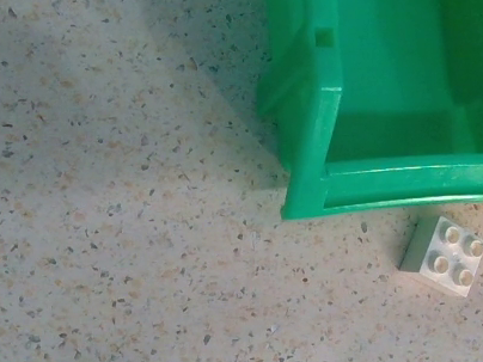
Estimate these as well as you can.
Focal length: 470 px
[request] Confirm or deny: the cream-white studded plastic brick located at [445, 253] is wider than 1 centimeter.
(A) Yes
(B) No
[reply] (A) Yes
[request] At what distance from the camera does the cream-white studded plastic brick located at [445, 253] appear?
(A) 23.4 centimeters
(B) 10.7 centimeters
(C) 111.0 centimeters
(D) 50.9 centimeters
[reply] (A) 23.4 centimeters
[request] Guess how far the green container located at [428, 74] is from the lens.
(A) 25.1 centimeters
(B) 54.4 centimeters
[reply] (A) 25.1 centimeters
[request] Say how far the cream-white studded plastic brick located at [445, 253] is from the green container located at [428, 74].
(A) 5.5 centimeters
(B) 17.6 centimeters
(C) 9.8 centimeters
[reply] (C) 9.8 centimeters
